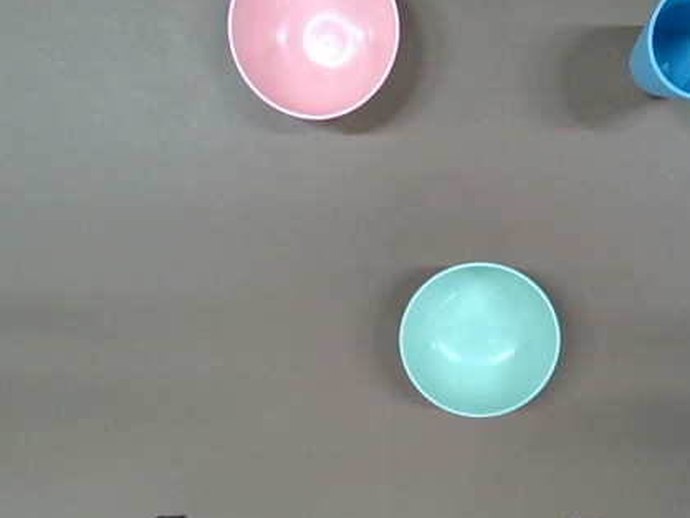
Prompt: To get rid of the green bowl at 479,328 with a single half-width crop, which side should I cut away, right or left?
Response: Right.

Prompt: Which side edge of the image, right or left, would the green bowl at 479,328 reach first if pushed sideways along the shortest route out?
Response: Right.

